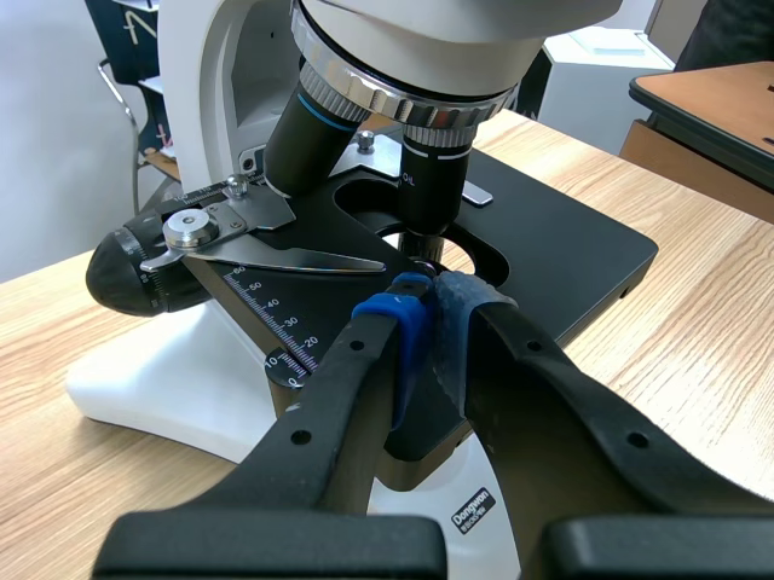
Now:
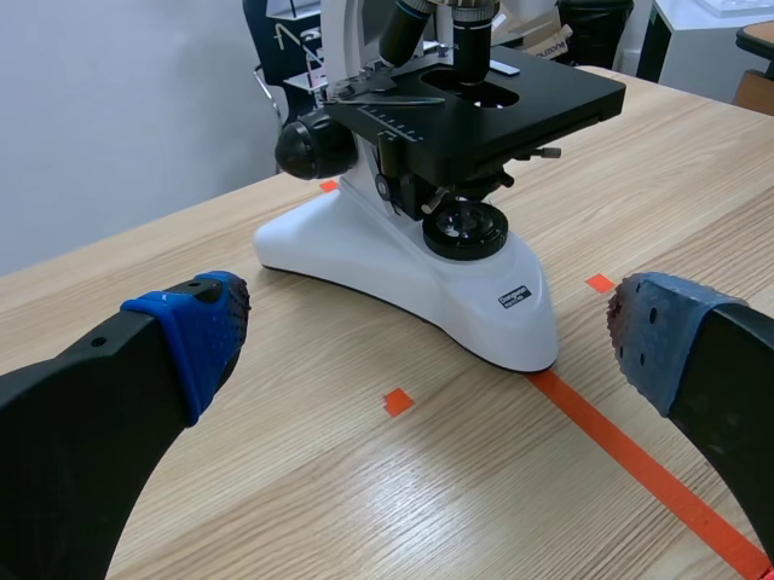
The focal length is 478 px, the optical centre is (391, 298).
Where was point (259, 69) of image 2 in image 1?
[105, 64]
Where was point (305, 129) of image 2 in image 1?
[137, 246]
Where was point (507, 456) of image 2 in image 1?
out of view
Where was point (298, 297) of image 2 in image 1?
[141, 471]
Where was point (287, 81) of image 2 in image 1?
[143, 82]
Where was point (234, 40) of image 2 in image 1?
[70, 23]
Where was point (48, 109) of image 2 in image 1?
out of view
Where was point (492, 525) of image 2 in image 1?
out of view
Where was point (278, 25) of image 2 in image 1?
[129, 14]
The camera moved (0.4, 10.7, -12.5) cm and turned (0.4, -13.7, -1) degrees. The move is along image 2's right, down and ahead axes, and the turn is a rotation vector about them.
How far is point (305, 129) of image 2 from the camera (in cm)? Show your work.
In image 1: (137, 246)
Lens distortion: small
With the camera's turn undone = (137, 246) rotated by (-0.4, 13.7, 1) degrees = (270, 251)
Parallax in y = 251 − 129 = 122 px
Pixels from centre = 251 − 298 = -47 px
Depth = (focal length × move down − pixels from centre × move ahead) ÷ parallax = (478 × 10.7 − (-47) × (-12.5)) ÷ 122 = (5114.6 − 587.5) ÷ 122 = 4527.1 ÷ 122 = 37.1 cm
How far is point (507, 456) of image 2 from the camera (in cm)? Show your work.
In image 1: out of view, so can't triangulate
Depth ≈ 31.2 cm
